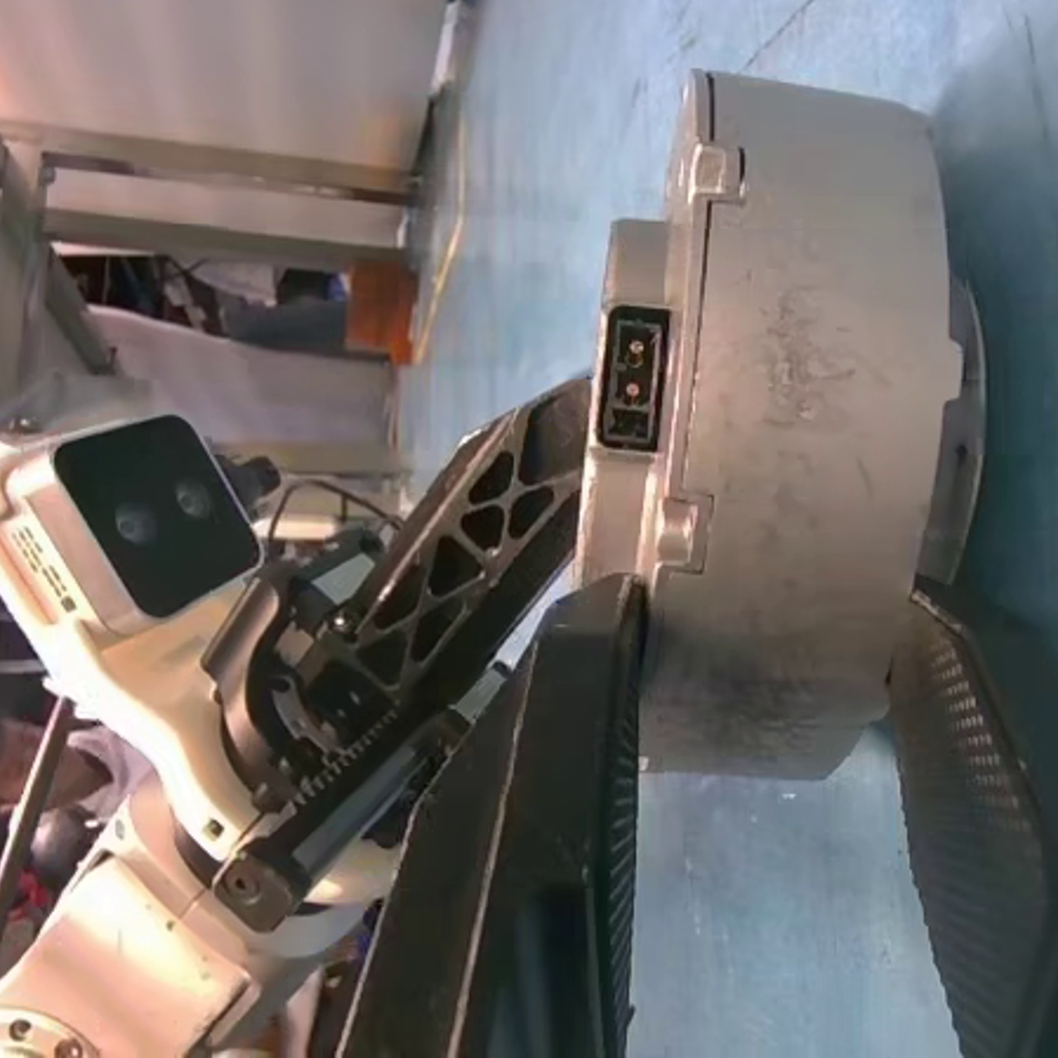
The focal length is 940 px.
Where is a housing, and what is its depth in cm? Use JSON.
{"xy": [795, 399], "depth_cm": 8.9}
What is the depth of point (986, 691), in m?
0.073
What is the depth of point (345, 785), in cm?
16.2
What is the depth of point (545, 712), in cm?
7.3
